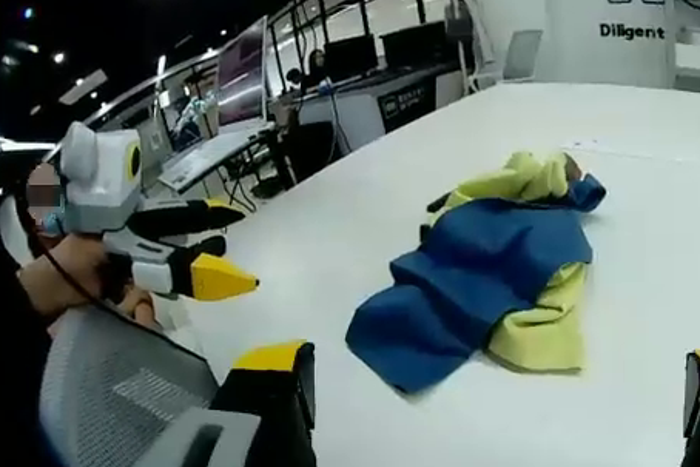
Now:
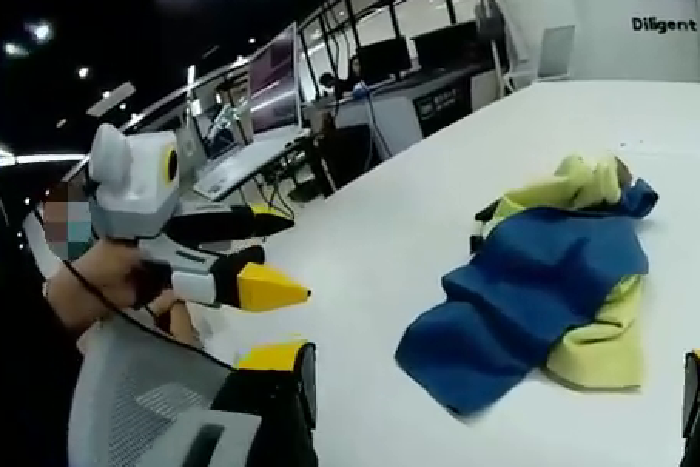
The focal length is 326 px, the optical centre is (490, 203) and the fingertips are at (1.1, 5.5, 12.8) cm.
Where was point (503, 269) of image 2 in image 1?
[449, 255]
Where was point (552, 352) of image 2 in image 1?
[494, 334]
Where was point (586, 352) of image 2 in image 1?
[527, 334]
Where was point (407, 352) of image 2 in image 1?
[356, 333]
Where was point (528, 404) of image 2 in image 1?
[471, 385]
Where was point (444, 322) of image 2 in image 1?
[392, 305]
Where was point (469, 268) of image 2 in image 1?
[417, 254]
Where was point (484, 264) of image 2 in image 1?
[432, 250]
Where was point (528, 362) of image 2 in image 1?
[471, 344]
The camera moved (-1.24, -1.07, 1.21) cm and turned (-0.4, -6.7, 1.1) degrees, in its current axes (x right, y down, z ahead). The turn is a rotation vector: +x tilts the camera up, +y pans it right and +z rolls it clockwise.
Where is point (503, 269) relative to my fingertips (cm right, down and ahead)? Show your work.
Match in image 1: (449, 255)
Lens distortion: small
Without the rotation = (449, 255) rotated by (0.4, 6.7, -1.1) degrees = (488, 253)
Disparity in y = 253 - 269 = -16 px
Pixels from centre = 253 - 203 = 50 px
Depth = (focal length × move down - pixels from centre × move ahead) / disparity = (326 × (-1.07) - 50 × 1.21) / (-16) = (-348.82 - 60.5) / (-16) = -409.32 / (-16) = 25.6 cm
Right of the camera = (x - centre x) × depth / focal length = (503 - 490) × 25.6 / 326 = 1.0 cm
Down from the camera = (y - centre y) × depth / focal length = (269 - 203) × 25.6 / 326 = 5.2 cm
Offset = (right, down, depth) - fingertips = (1.0, 5.2, 25.6) - (1.1, 5.5, 12.8) = (-0.1, -0.3, 12.8) cm
Between the fingers? no
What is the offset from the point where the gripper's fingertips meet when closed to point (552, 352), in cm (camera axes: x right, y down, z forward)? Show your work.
Match in image 1: (494, 334)
Lens distortion: too large to triangulate
Estimated depth ≈ 20.0 cm
Right of the camera ≈ 4.2 cm
Down from the camera ≈ 10.0 cm
Offset = (right, down, depth) - fingertips = (4.2, 10.0, 20.0) - (1.1, 5.5, 12.8) = (3.1, 4.5, 7.2) cm
Between the fingers? no
